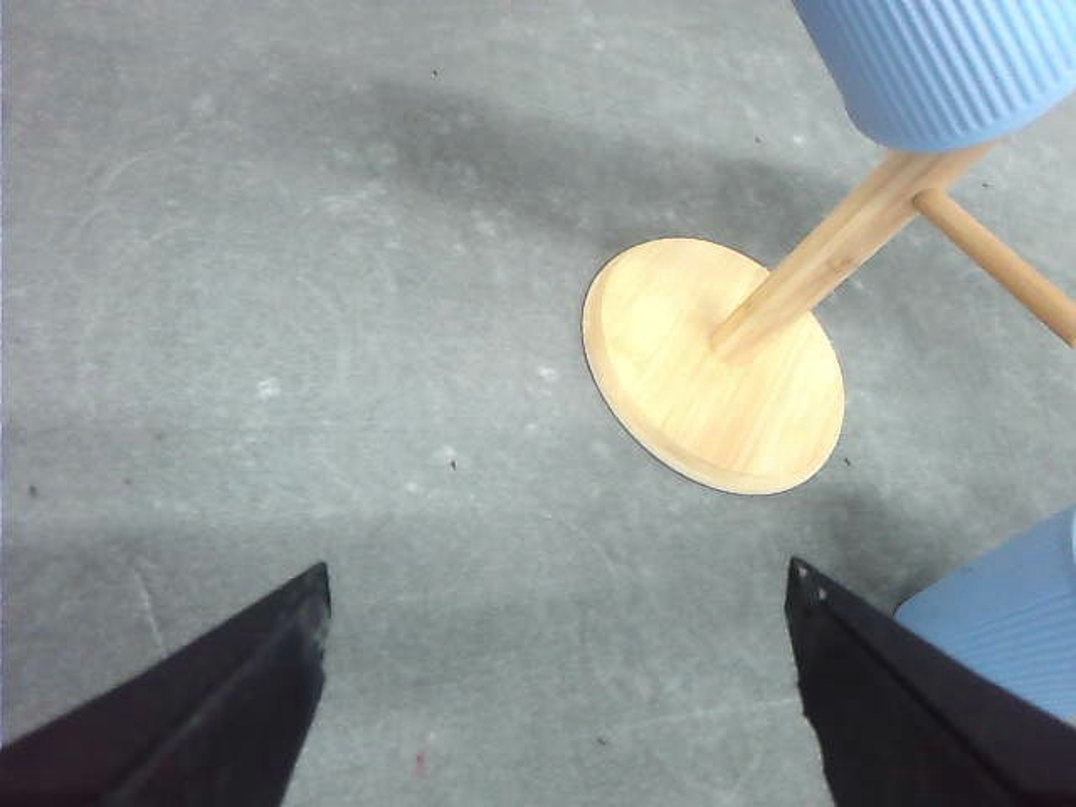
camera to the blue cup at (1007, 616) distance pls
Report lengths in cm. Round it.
Close to 30 cm.
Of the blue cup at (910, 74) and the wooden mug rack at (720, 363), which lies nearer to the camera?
The blue cup is nearer the lens.
